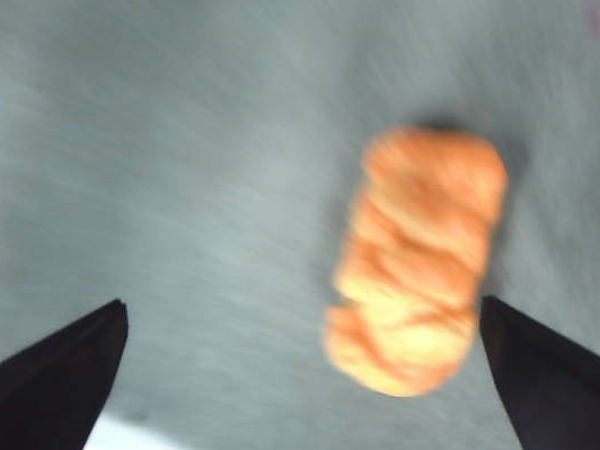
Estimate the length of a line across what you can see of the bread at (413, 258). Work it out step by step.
Real span ≈ 11.5 cm
Edges: (385, 393), (441, 131)
Span in the image = √((441 − 385)² + (393 − 131)²) = 268 px
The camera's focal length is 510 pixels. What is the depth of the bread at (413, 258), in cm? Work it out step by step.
Depth = focal length × real span / span in the image = 510 × 11.5 / 268 = 21.9 cm
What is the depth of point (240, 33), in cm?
27.7
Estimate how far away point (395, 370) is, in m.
0.211
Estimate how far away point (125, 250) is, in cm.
28.7
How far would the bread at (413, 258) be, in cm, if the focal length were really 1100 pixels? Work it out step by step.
Depth = focal length × real span / span in the image = 1100 × 11.5 / 268 = 47.2 cm
